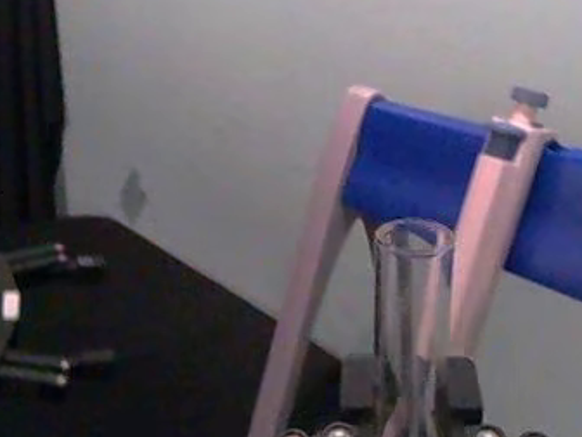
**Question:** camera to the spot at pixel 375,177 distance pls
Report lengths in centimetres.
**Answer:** The camera is 40.2 cm from the spot at pixel 375,177.

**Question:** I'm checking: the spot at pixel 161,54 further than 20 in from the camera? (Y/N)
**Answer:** Y

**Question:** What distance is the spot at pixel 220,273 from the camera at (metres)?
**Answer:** The depth is 0.777 m.

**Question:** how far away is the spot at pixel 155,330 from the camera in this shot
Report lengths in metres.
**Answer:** That's 0.670 m.

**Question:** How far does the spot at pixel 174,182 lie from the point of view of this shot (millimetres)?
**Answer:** I'd say 821 mm.

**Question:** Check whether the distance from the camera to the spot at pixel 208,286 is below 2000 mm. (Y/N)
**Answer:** Y

